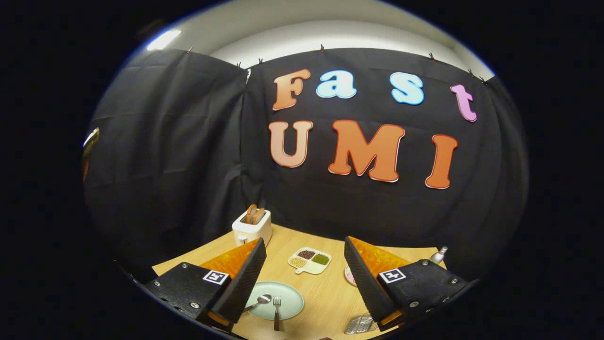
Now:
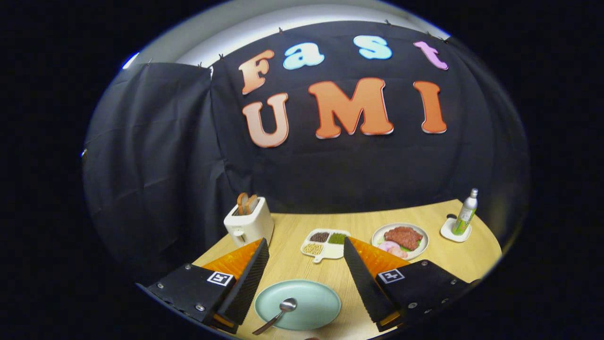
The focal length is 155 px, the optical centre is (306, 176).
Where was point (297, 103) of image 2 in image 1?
[319, 134]
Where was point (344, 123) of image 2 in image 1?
[356, 165]
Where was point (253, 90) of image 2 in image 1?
[283, 108]
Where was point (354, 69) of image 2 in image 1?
[381, 111]
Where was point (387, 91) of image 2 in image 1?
[404, 142]
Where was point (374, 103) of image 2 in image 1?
[388, 152]
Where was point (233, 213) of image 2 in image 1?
[241, 220]
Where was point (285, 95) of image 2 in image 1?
[310, 124]
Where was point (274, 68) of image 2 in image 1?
[307, 91]
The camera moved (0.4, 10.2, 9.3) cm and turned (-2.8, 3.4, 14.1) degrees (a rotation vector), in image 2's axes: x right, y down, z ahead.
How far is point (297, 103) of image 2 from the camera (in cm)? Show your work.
Match in image 1: (319, 134)
Lens distortion: too large to triangulate
Estimated depth ≈ 62.8 cm
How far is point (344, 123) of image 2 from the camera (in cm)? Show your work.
Match in image 1: (356, 165)
Lens distortion: too large to triangulate
Estimated depth ≈ 60.0 cm
